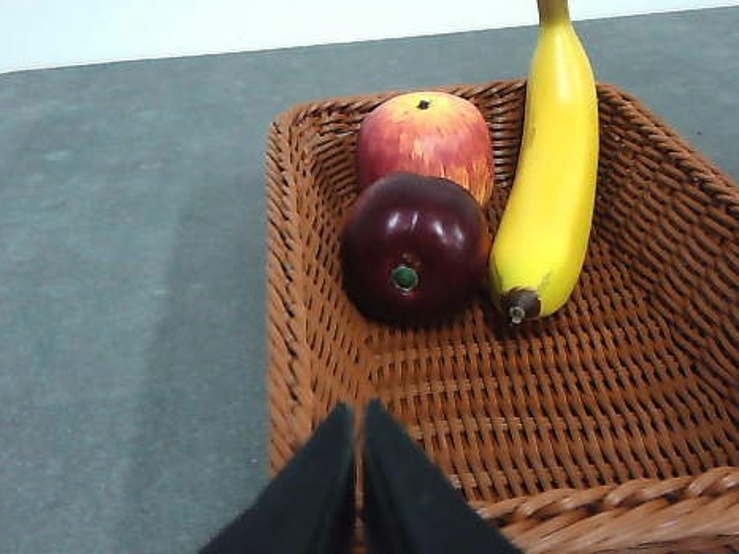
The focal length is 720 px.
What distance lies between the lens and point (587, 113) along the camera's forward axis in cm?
36.1

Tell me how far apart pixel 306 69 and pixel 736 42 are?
38.5cm

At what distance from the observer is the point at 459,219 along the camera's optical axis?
294mm

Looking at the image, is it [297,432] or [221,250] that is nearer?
[297,432]

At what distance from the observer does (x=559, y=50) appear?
37.3cm

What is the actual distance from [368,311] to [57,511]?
0.462 ft

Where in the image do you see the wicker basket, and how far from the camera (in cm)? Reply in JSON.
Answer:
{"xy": [316, 343], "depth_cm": 24.6}

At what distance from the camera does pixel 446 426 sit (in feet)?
0.896

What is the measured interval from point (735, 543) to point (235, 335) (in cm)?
21.2

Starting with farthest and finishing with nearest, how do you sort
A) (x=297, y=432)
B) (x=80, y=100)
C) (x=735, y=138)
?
(x=80, y=100), (x=735, y=138), (x=297, y=432)

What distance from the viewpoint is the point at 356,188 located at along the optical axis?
0.403 m

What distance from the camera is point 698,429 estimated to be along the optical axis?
0.266 metres

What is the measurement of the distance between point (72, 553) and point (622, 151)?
30.2cm

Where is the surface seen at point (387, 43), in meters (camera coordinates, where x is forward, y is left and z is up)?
(0.693, -0.018, 0.227)

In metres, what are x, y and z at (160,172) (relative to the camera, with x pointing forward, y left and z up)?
(0.483, 0.141, 0.071)

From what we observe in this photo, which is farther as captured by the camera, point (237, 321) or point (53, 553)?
point (237, 321)

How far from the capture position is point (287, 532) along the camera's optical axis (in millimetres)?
82

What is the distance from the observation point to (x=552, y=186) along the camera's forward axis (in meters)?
0.330
